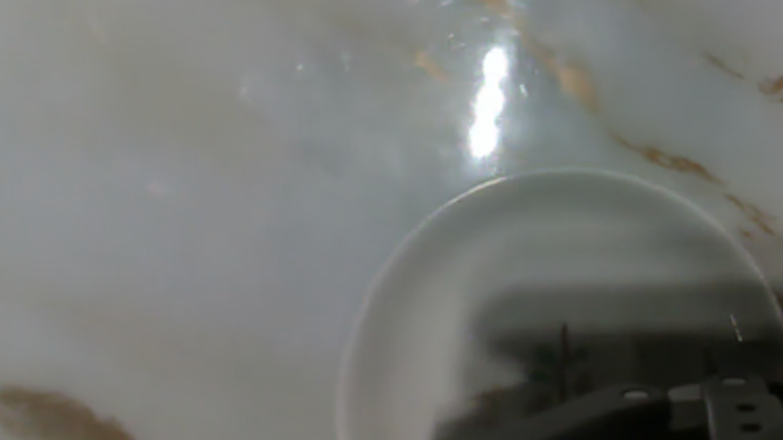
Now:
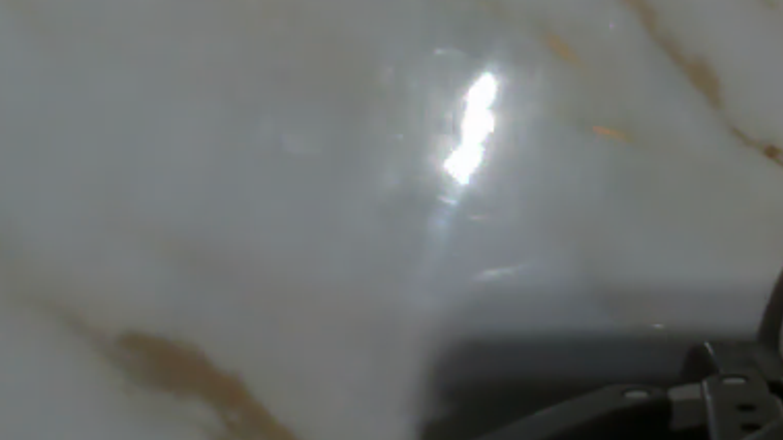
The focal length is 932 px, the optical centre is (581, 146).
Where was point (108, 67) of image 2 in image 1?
out of view
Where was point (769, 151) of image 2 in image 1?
[650, 154]
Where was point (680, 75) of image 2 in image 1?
[553, 82]
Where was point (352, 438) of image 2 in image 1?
out of view
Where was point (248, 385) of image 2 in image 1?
[130, 431]
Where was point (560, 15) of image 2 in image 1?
[424, 30]
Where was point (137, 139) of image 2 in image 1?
out of view
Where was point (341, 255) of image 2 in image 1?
[214, 294]
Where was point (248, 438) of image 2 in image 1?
out of view
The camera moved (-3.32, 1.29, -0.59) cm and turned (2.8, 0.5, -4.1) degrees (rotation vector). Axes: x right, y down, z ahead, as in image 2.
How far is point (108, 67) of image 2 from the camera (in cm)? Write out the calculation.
Same point in image 1: out of view, so can't triangulate
Depth ≈ 21.9 cm
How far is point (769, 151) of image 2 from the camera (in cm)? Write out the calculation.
Same point in image 1: (650, 154)
Lens distortion: small
With the camera's turn undone = (650, 154) rotated by (-2.8, -0.5, 4.1) degrees = (640, 204)
Disparity in x = 640 − 769 = -129 px
Pixels from centre = 640 − 581 = 59 px
Depth = (focal length × move right − pixels from centre × move ahead) ÷ disparity = (932 × (-3.32) − 59 × (-0.59)) ÷ (-129) = (-3094.24 − (-34.81)) ÷ (-129) = -3059.43 ÷ (-129) = 23.7 cm
